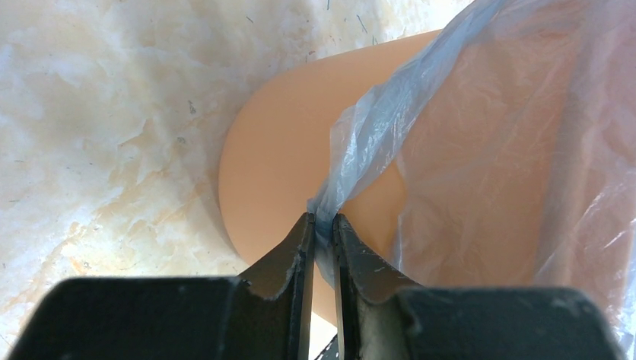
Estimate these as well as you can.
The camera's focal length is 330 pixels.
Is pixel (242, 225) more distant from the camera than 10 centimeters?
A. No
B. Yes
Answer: B
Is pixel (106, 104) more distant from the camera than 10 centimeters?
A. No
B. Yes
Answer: B
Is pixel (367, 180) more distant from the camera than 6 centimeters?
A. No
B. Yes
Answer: B
